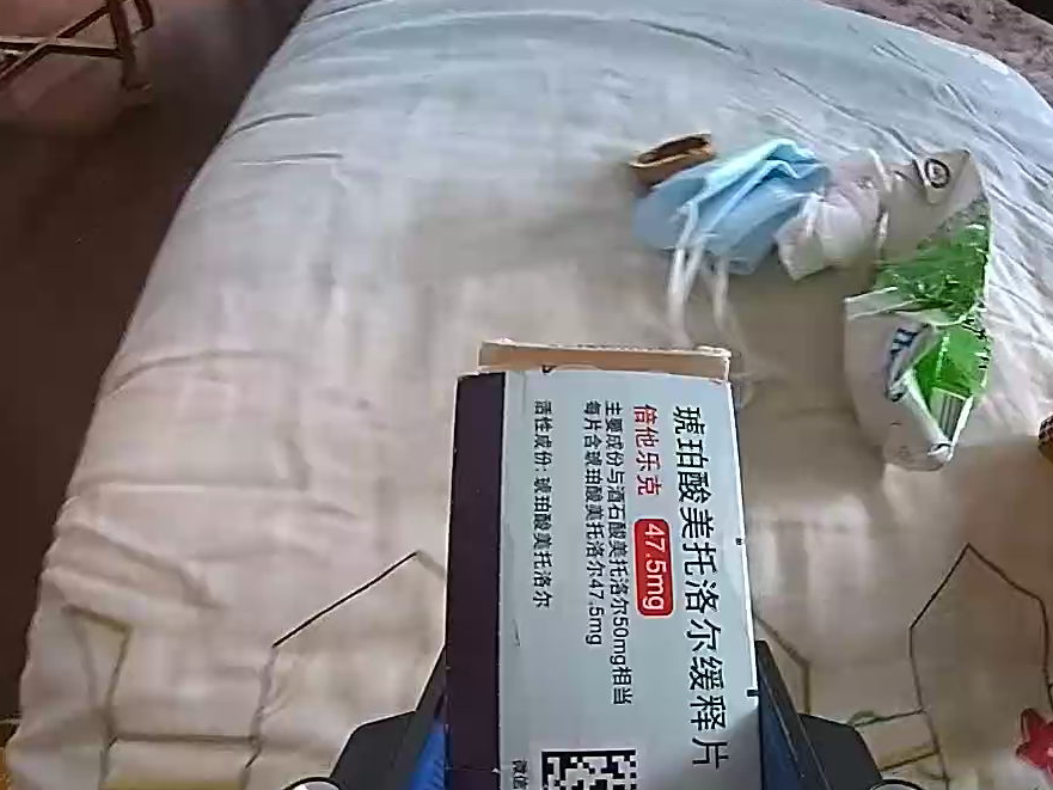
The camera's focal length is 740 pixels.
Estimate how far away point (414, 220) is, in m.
0.23
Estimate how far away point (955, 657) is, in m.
0.18
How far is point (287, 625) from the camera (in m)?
0.16
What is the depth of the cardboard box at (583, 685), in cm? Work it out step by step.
Actual size ≈ 4.4 cm
Endpoints: (449, 688), (756, 682)
Size in pixels = sqrt((756 - 449)^2 + (688 - 682)^2) = 307 px
Depth = focal length * actual size / size in pixels = 740 * 4.4 / 307 = 10.6 cm
